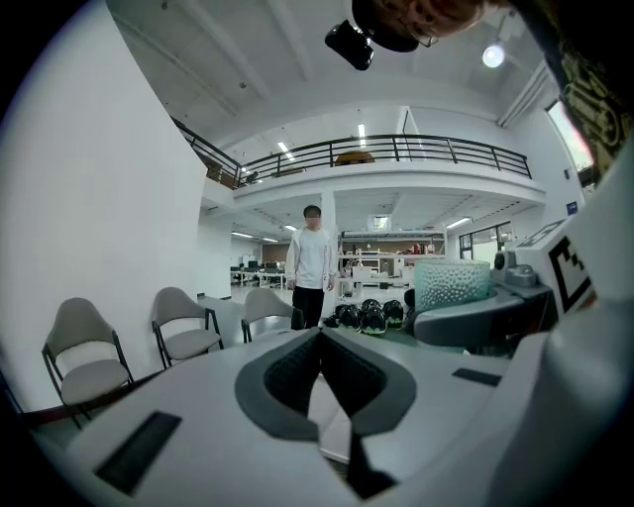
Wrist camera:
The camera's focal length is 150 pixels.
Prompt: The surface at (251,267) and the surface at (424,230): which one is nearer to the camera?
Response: surface at (424,230)

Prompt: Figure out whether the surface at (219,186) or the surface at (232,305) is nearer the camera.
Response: surface at (219,186)

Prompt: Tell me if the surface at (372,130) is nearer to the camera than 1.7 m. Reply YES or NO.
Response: NO

